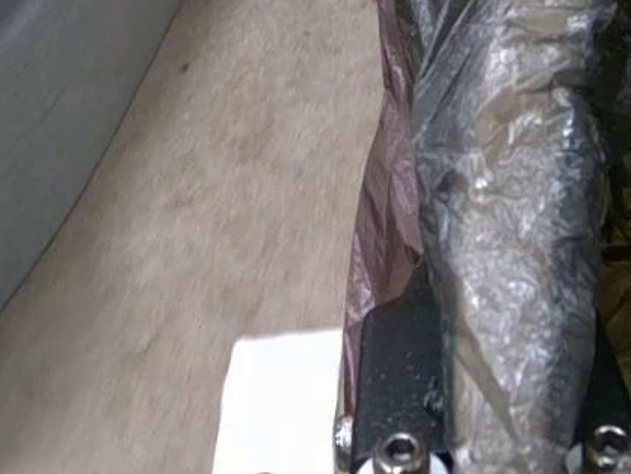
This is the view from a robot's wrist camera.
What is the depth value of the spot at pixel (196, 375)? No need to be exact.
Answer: Roughly 26 inches.
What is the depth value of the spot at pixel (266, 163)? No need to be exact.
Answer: Roughly 32 inches.
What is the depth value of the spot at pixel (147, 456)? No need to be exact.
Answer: Roughly 24 inches.
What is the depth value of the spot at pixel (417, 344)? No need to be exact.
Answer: Roughly 5 inches.
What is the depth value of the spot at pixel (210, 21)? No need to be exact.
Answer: Roughly 40 inches.
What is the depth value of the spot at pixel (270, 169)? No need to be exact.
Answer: Roughly 32 inches.
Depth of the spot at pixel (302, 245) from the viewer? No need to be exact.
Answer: Close to 29 inches.
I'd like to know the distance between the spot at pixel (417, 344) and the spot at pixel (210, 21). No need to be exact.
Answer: About 37 inches, straight-line.
